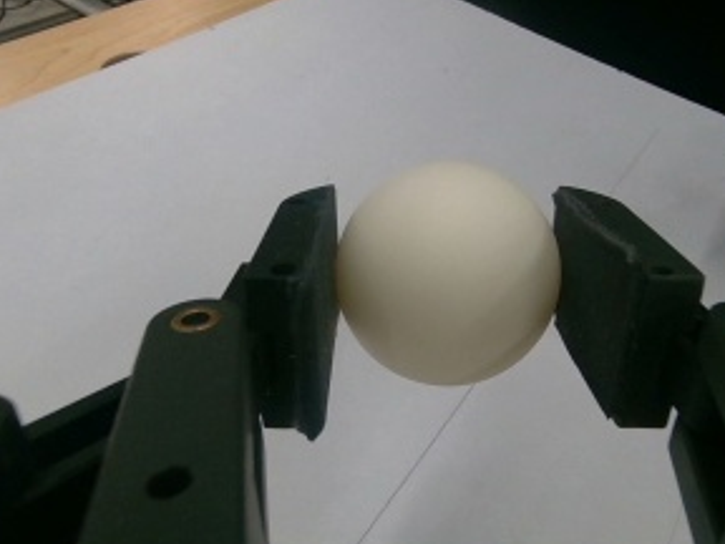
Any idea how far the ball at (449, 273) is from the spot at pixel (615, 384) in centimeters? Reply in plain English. Roughly 3.4 cm in a straight line.
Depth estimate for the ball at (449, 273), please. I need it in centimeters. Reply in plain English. Roughly 9.8 cm.
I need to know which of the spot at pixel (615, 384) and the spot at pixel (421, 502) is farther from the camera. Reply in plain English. The spot at pixel (421, 502) is further away.
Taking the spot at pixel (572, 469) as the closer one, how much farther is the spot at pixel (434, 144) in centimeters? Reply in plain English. My estimate is 13.4 cm.
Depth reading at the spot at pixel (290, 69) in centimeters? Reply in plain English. Somewhere near 38.5 cm.
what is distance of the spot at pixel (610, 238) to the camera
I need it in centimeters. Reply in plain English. 8.7 cm or so.
